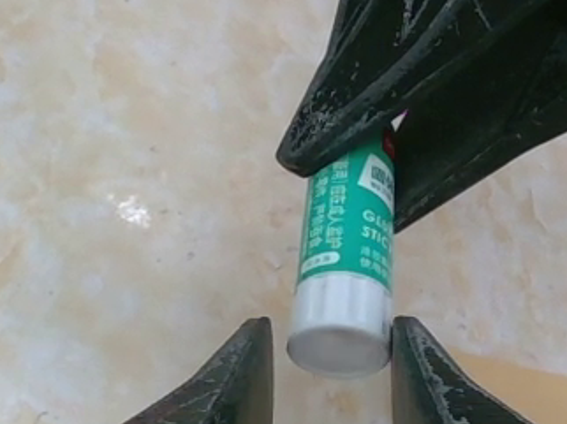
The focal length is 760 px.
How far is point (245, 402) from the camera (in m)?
0.106
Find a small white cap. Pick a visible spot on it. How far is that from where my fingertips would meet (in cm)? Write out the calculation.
Where the fingertips would meet: pixel (332, 339), depth ≈ 14.9 cm
Small white cap: pixel (344, 303), depth ≈ 13.8 cm
Ahead = object depth - fingertip depth = 13.8 - 14.9 = -1.1 cm
Right of the fingertips ≈ 0.2 cm
Down from the fingertips ≈ -0.8 cm
Straight-line distance = √(ahead² + right² + down²) = √((-1.1)² + 0.2² + (-0.8)²) = 1.4 cm
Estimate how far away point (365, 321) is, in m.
0.137
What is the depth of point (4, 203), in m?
0.301
